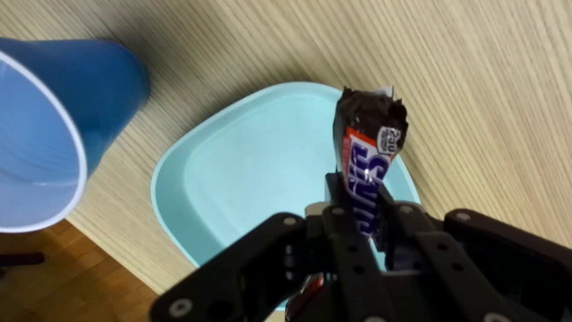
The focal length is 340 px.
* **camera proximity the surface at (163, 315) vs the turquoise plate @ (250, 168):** surface at (163, 315)
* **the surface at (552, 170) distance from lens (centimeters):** 27
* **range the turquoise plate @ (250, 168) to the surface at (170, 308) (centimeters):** 20
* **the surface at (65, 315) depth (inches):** 56
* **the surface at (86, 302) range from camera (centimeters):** 137
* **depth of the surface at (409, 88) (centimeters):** 24
